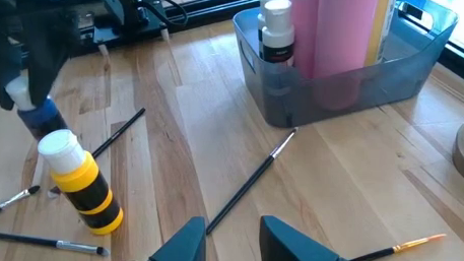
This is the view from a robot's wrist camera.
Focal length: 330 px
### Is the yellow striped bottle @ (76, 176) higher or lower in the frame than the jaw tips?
higher

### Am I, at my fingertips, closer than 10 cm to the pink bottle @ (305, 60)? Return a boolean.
false

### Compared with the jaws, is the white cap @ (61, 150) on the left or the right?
left

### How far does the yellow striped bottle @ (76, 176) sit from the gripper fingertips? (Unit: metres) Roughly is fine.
0.17 m

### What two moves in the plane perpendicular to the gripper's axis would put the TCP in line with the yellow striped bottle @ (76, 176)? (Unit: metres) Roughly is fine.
left by 0.11 m; down by 0.03 m

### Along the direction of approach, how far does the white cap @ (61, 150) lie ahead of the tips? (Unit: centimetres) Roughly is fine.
12 cm

